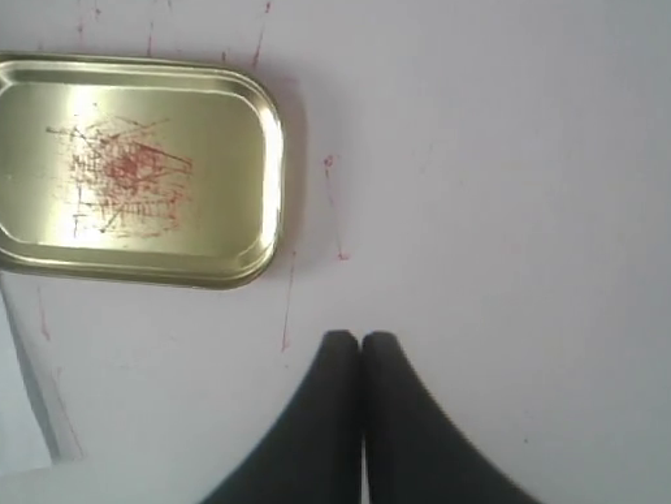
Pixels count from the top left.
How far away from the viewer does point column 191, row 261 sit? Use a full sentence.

The camera sees point column 191, row 261 at a depth of 265 millimeters.

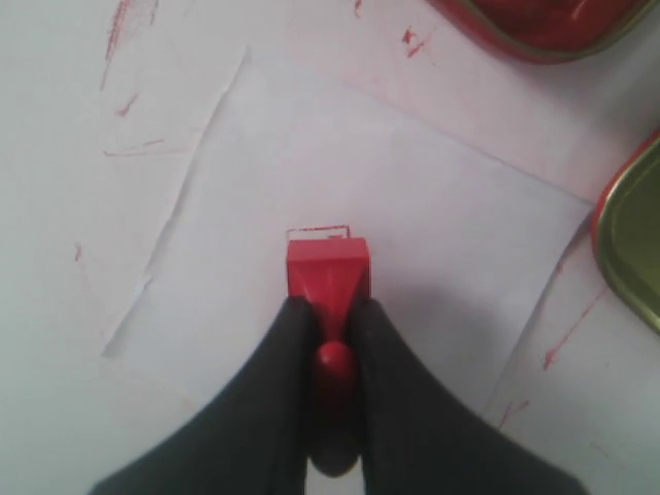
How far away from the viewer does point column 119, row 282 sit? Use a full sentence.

The camera sees point column 119, row 282 at a depth of 170 millimeters.

